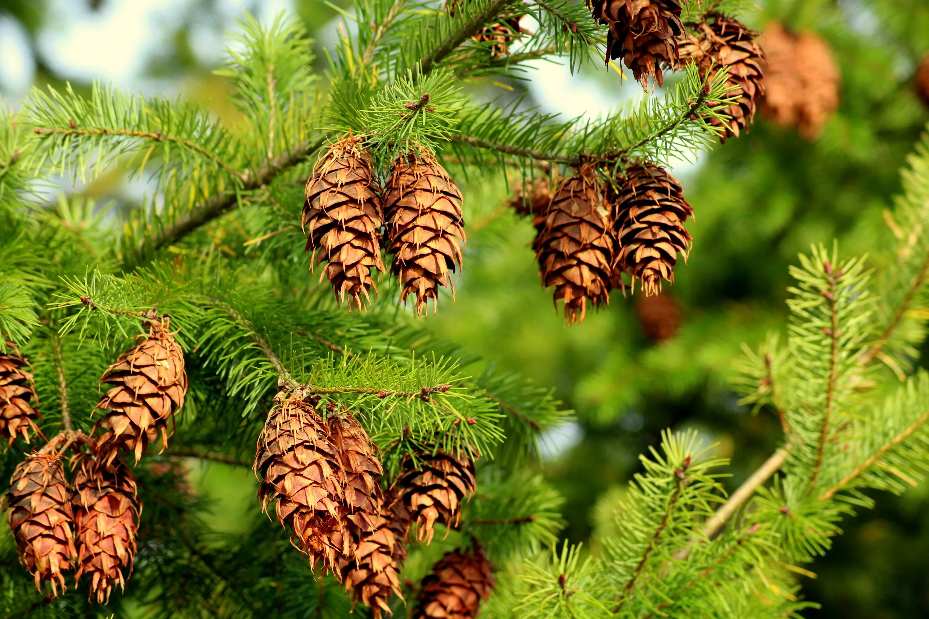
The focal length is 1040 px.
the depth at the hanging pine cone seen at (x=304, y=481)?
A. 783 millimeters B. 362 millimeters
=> B
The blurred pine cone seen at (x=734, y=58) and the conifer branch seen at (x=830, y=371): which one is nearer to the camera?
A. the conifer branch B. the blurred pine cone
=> B
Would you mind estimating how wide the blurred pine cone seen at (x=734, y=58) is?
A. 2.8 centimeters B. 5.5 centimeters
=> A
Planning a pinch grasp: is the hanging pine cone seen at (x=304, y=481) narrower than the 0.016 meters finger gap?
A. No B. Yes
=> A
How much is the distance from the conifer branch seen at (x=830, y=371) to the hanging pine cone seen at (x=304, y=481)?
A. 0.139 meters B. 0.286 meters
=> B
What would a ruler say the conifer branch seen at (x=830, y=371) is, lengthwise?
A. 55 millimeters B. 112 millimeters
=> B
